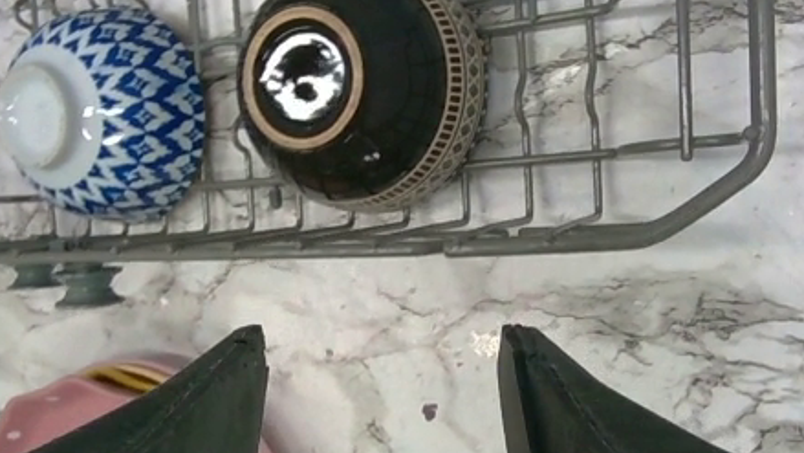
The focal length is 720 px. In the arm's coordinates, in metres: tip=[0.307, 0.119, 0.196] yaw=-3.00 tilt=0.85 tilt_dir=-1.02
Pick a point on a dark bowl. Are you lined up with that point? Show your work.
Dark bowl: pixel (361, 72)
Spot straight below the gripper: (576, 247)
Error right in the picture ≈ -0.063 m
Error up in the picture ≈ 0.071 m
Picture right, in the arm's axes = (cos(yaw), sin(yaw)) = (cos(-3.00), sin(-3.00)) = (-0.990, -0.141)
Picture up, in the arm's axes = (-sin(yaw), cos(yaw)) = (0.141, -0.990)
Move = error right × picture right + error up × picture up = -0.063 × (-0.990, -0.141) + 0.071 × (0.141, -0.990) = (0.072, -0.061) m
New position = tip + move = (0.307, 0.119) + (0.072, -0.061) = (0.379, 0.058) m
Distance to move = √(0.072² + (-0.061)²) = 0.094 m
Lined up (within 0.02 m)? 0.094 ≥ 0.02, so no
